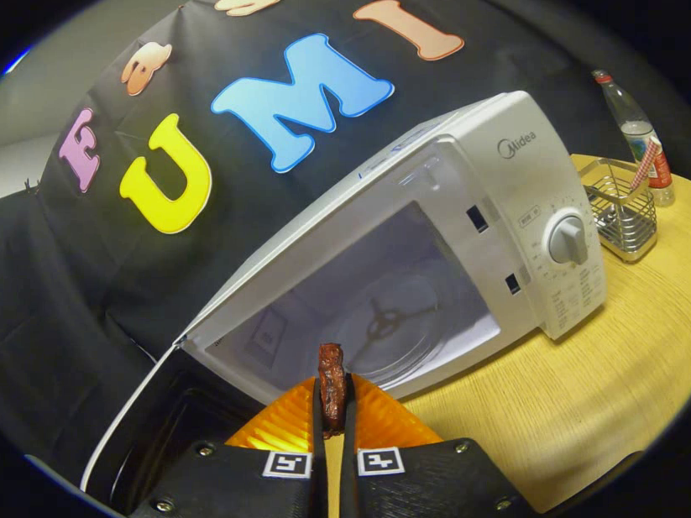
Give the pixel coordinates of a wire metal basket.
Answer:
(620,208)

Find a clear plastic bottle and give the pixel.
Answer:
(641, 138)

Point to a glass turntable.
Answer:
(388, 326)

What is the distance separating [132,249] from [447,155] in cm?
86.4

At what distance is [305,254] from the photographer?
17.4 centimetres

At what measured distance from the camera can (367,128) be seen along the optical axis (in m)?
0.539

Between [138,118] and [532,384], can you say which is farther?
[138,118]

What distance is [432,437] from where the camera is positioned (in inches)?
2.96

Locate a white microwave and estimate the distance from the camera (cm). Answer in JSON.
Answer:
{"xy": [510, 175], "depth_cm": 12.6}

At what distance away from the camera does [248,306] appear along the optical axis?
199 mm

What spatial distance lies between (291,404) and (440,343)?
20.9cm

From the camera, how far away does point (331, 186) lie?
0.592m

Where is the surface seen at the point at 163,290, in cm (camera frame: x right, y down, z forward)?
(-53.7, 10.0, 68.1)

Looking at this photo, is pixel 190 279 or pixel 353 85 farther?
pixel 190 279

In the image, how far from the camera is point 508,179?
127 mm

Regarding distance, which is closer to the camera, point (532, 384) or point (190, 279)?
point (532, 384)

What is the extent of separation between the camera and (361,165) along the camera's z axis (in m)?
0.567

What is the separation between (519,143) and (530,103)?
3.3 cm

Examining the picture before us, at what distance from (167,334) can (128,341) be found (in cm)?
18.8

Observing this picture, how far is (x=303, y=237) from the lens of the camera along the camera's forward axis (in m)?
0.168

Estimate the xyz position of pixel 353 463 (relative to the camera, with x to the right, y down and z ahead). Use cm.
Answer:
(0.3, 7.0, 6.0)

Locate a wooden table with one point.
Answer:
(594, 393)
